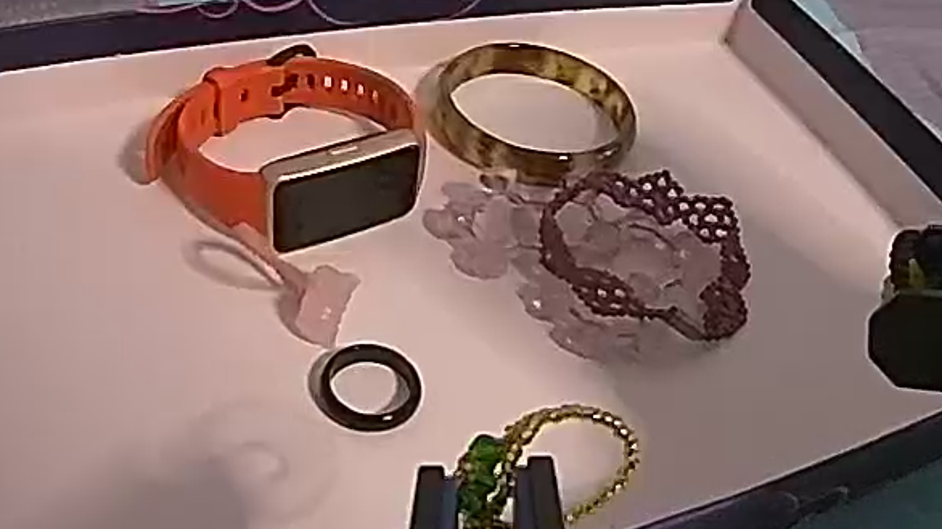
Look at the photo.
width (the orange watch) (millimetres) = 71
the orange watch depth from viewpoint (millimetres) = 236
